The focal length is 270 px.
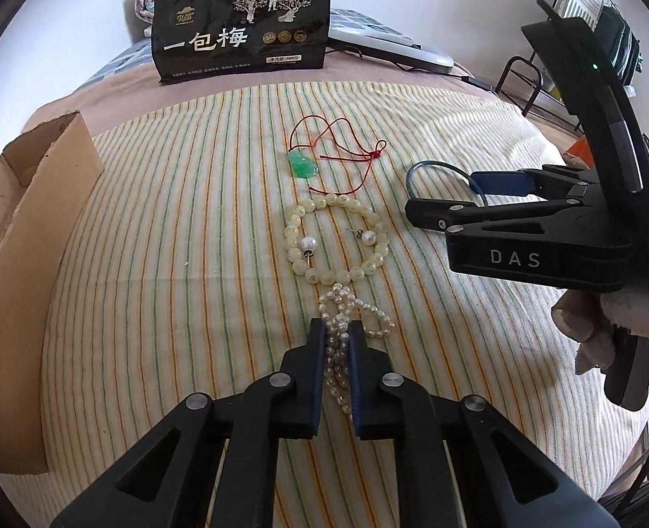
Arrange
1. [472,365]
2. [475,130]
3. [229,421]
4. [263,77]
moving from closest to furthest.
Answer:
[229,421] → [472,365] → [475,130] → [263,77]

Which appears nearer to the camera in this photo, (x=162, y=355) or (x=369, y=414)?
(x=369, y=414)

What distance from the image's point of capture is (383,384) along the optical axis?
0.260 ft

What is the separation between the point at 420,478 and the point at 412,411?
0.077 feet

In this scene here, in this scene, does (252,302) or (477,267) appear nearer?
(477,267)

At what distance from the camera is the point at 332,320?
0.412 feet

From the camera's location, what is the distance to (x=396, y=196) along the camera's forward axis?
0.172 meters

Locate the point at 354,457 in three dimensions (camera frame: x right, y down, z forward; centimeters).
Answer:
(1.2, 8.5, 9.5)

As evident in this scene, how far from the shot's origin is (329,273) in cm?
13.7

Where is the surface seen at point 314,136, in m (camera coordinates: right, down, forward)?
(-0.009, -0.102, 0.198)

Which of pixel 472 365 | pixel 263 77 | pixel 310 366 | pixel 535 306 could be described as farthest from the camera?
pixel 263 77

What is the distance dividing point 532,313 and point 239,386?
18.1cm

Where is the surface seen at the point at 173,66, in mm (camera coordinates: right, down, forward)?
(-202, -257, 238)

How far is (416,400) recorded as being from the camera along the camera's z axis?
0.231 feet

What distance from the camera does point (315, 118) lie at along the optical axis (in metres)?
0.211

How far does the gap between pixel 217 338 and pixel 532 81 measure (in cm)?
225.4

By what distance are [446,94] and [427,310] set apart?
32.2cm

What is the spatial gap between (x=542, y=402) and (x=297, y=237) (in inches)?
7.28

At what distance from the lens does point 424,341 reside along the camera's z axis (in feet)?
0.413

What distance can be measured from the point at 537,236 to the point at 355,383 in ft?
0.276

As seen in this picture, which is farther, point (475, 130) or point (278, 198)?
point (475, 130)

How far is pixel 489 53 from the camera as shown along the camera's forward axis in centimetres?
120.3

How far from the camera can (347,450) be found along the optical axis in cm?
9.7
